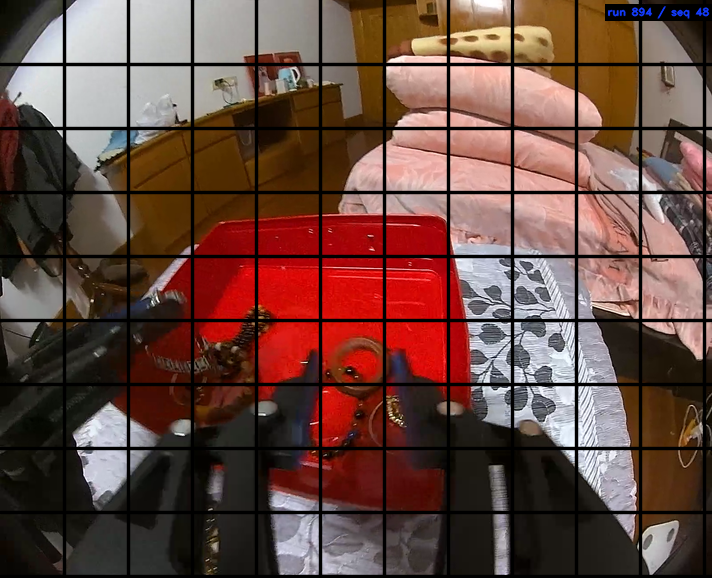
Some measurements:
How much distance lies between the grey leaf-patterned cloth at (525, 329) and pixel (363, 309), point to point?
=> 155 mm.
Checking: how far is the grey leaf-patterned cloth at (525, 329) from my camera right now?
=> 215 mm.
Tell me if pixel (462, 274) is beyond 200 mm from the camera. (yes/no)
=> Yes.
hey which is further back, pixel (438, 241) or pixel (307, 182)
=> Pixel (307, 182).
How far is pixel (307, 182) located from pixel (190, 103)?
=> 1132 mm.
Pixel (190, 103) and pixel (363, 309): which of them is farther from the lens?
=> Pixel (190, 103).
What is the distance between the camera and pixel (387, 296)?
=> 265 mm.
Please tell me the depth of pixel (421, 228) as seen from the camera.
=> 246 mm.
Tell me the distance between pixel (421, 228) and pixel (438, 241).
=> 21 mm.
